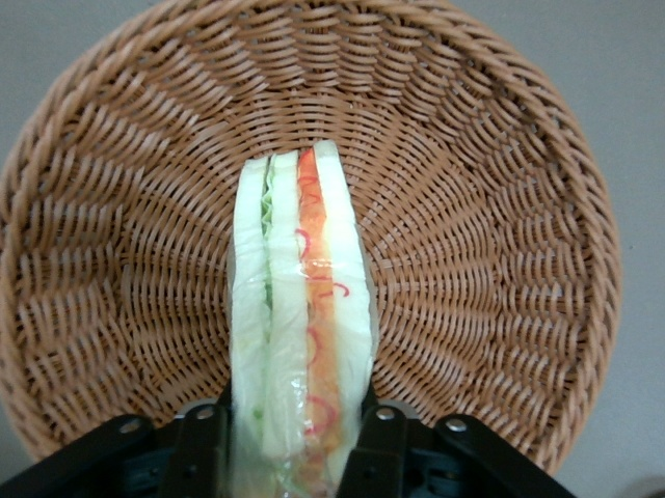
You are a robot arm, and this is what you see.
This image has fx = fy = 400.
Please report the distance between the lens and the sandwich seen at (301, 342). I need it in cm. 13.6 cm
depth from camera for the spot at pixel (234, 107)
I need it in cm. 21.4 cm
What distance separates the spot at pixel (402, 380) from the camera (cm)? 23.7 cm
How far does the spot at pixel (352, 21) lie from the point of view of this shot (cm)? 18.4 cm
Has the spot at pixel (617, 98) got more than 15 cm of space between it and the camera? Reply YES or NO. YES
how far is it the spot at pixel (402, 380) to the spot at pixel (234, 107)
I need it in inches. 7.1 in
